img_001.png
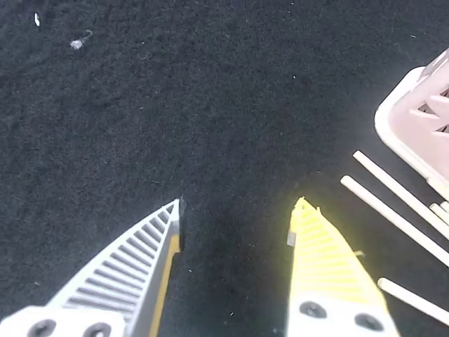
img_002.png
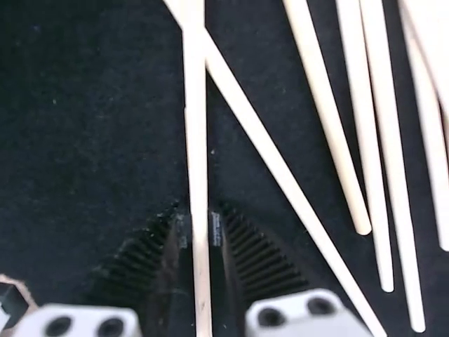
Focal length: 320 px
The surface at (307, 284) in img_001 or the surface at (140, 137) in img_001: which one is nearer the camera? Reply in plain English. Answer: Looking at the surface at (307, 284) in img_001 and the surface at (140, 137) in img_001, the camera sits closer to the surface at (307, 284) in img_001.
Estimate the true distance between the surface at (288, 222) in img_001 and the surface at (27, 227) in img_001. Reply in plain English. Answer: Measured in 3D, the distance from the surface at (288, 222) in img_001 to the surface at (27, 227) in img_001 is 5.2 inches.
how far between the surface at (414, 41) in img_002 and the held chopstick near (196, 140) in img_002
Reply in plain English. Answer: Measured point to point, the surface at (414, 41) in img_002 and the held chopstick near (196, 140) in img_002 are 2.9 inches apart.
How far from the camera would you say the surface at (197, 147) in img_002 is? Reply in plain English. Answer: The surface at (197, 147) in img_002 appears at a camera distance of 4.2 inches.
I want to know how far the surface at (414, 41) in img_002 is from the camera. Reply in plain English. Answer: The distance between the camera and the surface at (414, 41) in img_002 comes out to 3.9 inches.
